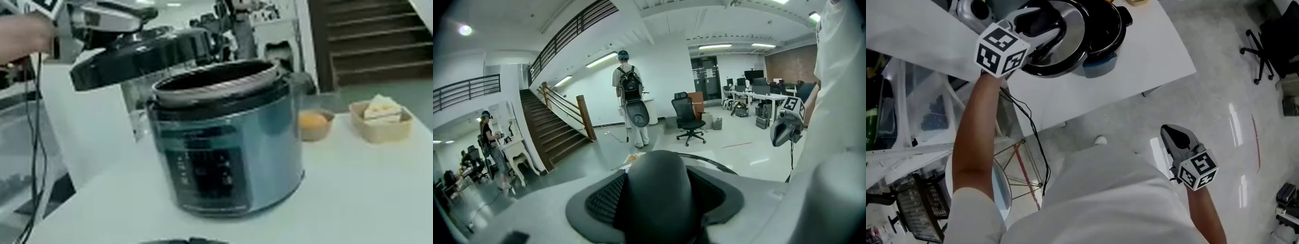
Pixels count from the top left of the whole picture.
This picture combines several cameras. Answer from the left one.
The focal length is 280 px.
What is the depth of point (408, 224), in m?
0.319
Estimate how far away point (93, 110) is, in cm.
109.4
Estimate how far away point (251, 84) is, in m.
0.374
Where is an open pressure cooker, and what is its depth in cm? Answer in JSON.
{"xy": [229, 136], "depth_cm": 36.1}
